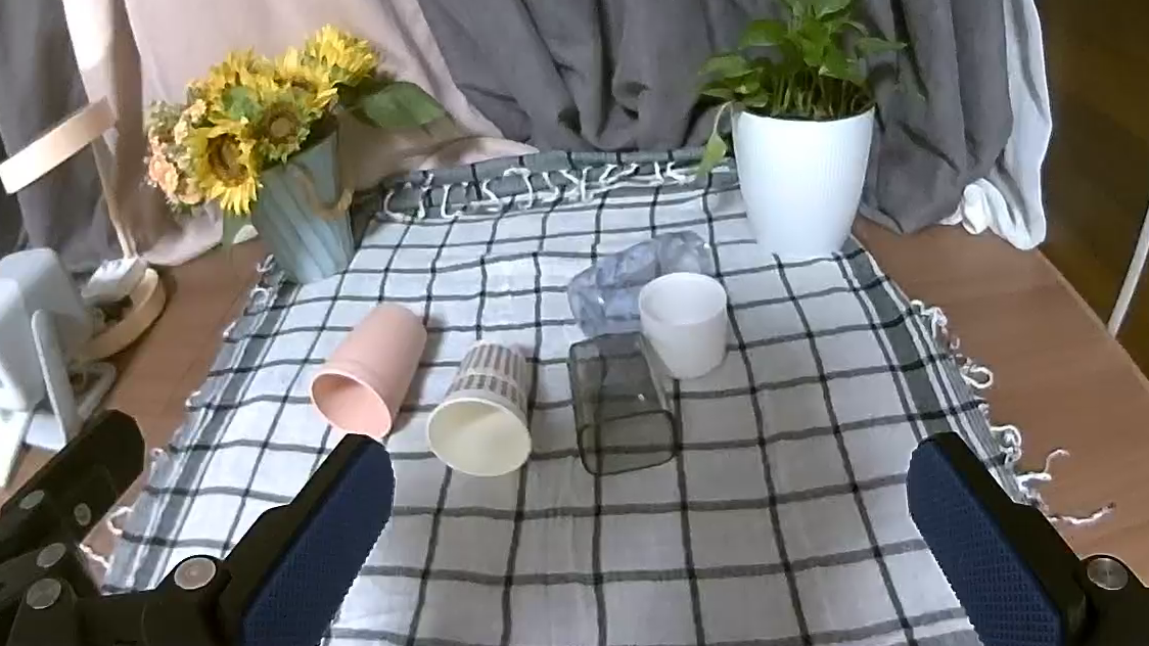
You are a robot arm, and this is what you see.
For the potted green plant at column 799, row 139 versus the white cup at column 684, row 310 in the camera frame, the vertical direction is up.
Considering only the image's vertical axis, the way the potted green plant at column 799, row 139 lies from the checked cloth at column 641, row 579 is up.
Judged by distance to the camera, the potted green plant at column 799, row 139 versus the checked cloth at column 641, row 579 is farther.
